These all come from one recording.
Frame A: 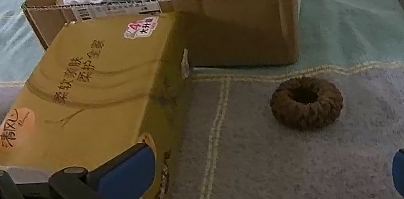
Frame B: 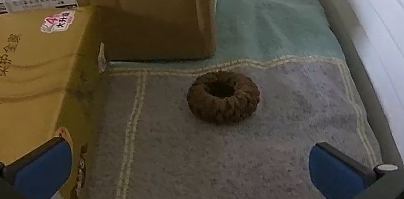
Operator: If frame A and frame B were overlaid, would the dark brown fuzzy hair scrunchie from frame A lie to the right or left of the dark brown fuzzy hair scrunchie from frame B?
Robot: right
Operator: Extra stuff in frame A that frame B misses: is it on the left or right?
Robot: left
